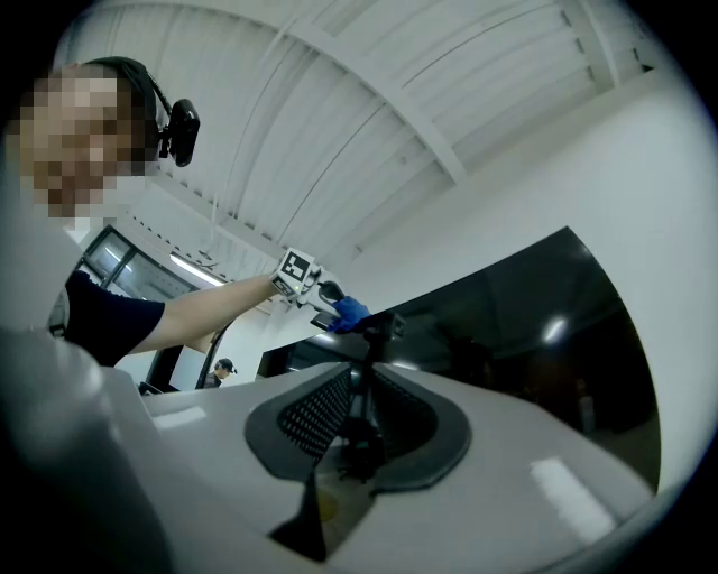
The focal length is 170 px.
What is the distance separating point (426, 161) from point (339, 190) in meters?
0.727

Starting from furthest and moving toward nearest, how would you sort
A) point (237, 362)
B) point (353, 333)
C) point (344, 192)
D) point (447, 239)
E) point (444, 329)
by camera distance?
point (237, 362) > point (344, 192) > point (447, 239) > point (353, 333) > point (444, 329)

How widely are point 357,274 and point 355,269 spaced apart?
0.286 feet

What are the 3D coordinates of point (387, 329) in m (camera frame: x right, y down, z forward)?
(0.050, 0.087, 0.314)

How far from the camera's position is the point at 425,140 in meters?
0.799

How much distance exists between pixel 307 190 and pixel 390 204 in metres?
0.728

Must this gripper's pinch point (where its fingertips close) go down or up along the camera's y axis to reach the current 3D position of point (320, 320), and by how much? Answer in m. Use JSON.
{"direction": "down", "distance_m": 0.095}

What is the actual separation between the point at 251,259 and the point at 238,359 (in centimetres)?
178.0

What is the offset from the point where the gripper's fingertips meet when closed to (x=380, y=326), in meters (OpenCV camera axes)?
(0.046, 0.033, 0.224)

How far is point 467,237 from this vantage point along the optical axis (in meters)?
0.780

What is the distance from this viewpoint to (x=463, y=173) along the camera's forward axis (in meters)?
0.906

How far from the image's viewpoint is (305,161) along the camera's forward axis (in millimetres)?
1129

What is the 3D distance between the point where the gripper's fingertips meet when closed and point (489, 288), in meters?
0.222

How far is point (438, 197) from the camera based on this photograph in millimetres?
1109

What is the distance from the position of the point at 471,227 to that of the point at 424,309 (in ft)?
2.526

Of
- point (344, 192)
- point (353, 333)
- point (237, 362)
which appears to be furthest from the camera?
point (237, 362)

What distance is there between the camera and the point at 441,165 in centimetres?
100.1

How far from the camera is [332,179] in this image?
1246 millimetres

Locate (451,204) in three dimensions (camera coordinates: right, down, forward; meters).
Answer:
(0.587, -0.514, 0.971)

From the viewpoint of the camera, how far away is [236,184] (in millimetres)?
1267

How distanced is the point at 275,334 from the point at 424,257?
2896mm

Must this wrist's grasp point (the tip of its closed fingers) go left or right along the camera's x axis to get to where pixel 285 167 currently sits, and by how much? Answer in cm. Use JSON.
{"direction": "left", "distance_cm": 61.1}

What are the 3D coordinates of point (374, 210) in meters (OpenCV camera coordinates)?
(0.115, -0.652, 1.437)

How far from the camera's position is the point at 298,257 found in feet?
1.136

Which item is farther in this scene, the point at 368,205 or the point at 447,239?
the point at 368,205

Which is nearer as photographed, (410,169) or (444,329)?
(444,329)
